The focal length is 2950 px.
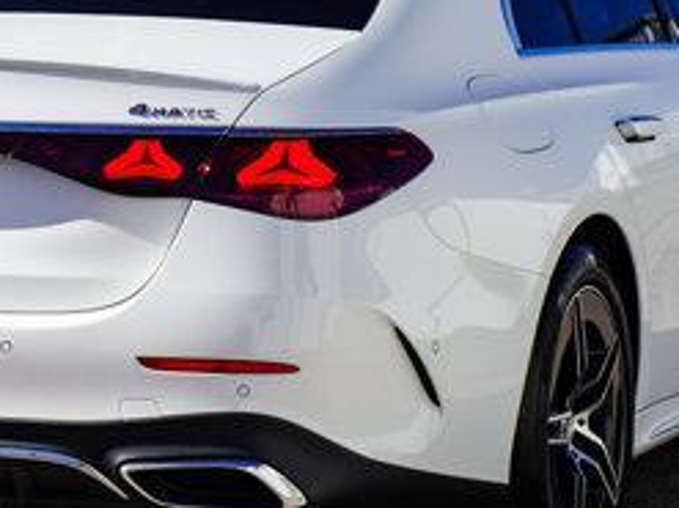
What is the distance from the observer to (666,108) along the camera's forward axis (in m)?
6.49

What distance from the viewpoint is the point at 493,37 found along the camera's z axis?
575 centimetres

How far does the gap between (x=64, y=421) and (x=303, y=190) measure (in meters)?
0.57

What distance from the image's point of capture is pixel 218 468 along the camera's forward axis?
16.5 ft

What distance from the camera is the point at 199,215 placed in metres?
5.01

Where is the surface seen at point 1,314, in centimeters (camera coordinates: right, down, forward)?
(-58, 11, 509)

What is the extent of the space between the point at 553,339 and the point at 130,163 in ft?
3.36

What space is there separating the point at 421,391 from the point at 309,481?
0.28 metres

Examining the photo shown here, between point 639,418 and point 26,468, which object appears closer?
point 26,468

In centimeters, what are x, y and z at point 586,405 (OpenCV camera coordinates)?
(49, 30, 596)

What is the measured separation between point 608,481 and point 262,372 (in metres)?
1.27

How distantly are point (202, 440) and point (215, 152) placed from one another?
0.49 m

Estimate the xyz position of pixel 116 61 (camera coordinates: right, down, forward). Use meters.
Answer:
(-0.39, -0.34, 5.19)

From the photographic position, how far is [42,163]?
507 centimetres

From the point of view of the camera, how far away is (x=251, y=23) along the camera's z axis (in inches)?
212

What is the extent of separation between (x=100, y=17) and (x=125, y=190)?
52cm

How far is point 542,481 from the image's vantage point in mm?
5606

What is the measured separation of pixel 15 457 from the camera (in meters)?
5.07

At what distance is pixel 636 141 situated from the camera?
6214 millimetres
